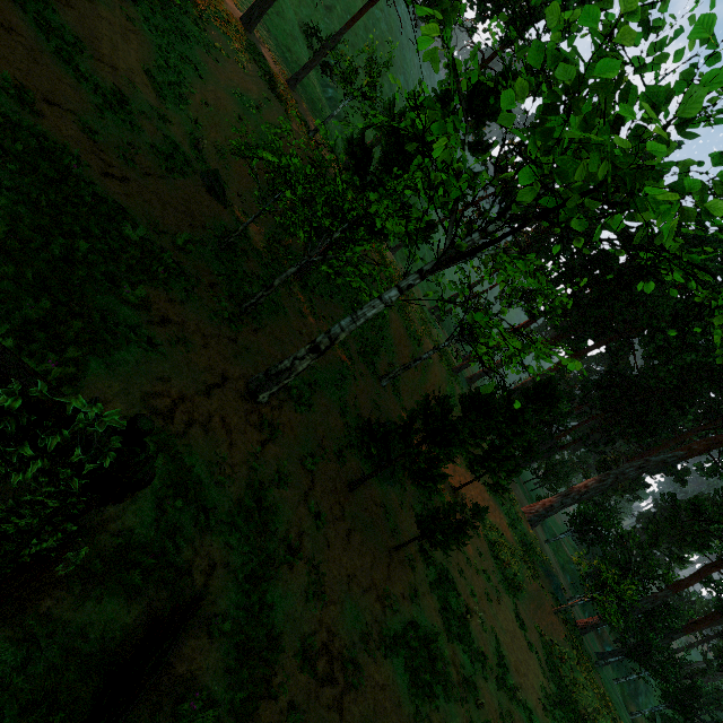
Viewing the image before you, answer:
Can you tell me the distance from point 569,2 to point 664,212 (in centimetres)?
3611

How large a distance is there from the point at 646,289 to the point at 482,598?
58.9ft

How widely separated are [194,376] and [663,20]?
537 inches

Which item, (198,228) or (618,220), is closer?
(618,220)

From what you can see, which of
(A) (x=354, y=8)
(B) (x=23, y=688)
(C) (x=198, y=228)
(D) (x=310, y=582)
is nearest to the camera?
(B) (x=23, y=688)

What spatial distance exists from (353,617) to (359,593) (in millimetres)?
792

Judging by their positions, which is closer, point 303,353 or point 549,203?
point 549,203

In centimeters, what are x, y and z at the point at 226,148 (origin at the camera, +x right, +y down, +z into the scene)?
(-756, -1193, 2025)

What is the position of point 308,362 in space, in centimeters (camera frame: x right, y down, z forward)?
(-150, 2, 1030)

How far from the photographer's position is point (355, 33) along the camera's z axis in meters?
51.1

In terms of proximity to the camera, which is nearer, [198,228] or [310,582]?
[310,582]

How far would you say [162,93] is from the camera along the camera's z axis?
17.0 m

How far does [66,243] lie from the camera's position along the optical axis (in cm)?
773

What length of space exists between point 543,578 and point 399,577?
22037 millimetres

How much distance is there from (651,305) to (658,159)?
33619mm

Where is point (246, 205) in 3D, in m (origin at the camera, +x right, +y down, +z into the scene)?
(-6.64, -9.06, 20.94)

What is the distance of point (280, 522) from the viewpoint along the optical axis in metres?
9.30

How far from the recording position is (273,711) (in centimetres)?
651

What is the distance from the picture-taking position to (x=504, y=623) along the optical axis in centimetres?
1834

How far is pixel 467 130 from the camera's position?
8.55 m

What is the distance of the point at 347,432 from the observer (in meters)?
15.6

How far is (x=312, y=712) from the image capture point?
705 centimetres

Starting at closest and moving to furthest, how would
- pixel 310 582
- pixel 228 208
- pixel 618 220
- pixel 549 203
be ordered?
pixel 618 220 < pixel 549 203 < pixel 310 582 < pixel 228 208
